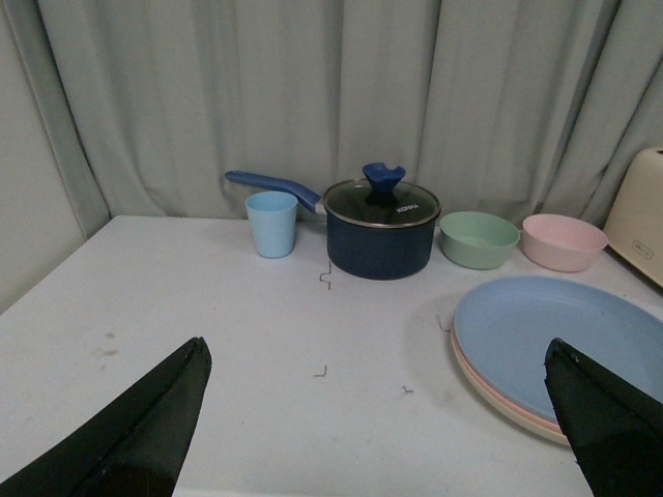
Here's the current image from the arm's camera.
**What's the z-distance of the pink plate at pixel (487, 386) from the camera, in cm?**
38.0

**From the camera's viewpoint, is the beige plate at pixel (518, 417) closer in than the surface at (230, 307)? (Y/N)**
Y

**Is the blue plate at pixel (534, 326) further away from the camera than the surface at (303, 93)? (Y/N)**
N

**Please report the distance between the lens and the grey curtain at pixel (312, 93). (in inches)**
23.4

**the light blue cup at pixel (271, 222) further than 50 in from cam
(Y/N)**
N

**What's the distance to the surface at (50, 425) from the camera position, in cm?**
37.7

